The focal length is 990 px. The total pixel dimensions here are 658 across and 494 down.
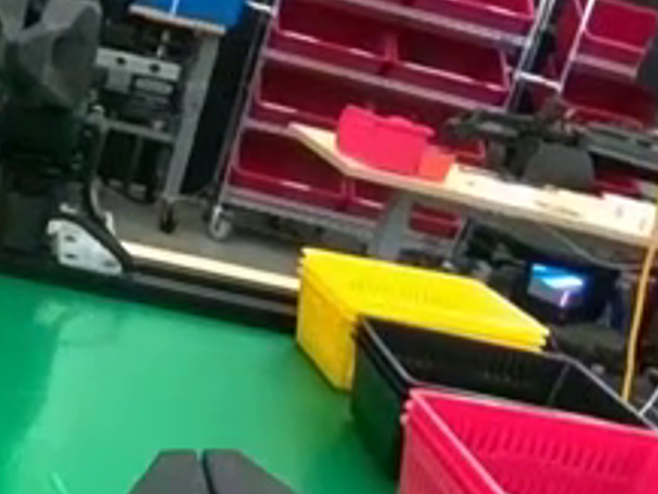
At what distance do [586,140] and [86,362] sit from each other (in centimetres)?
306.4

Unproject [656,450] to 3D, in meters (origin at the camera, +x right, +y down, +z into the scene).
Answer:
(0.166, 0.108, 0.556)

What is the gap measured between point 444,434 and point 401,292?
0.288 meters

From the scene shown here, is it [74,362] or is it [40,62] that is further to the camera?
[74,362]

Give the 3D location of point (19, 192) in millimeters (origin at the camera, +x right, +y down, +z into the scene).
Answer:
(-229, -42, 706)

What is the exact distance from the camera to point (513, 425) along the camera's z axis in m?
0.535

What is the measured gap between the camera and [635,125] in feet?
13.994

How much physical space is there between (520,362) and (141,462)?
0.277m

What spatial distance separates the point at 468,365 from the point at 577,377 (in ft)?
0.217

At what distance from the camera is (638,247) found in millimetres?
2635

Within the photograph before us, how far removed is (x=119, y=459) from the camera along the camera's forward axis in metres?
0.482

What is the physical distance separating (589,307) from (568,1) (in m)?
1.298

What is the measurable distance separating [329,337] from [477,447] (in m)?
0.184

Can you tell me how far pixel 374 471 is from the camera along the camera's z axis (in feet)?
1.869

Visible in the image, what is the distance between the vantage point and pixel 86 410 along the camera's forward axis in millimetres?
524

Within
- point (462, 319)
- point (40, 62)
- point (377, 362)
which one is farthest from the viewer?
point (462, 319)

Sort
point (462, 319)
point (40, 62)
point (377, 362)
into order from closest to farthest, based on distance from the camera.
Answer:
point (40, 62)
point (377, 362)
point (462, 319)

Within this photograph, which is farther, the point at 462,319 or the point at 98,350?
the point at 462,319

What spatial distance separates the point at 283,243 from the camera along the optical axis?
4.308 meters

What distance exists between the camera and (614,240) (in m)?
2.652

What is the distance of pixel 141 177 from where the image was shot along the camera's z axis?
13.953 ft

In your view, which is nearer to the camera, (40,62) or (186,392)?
(40,62)

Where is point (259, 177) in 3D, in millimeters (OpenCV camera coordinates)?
(-301, -284, 4125)
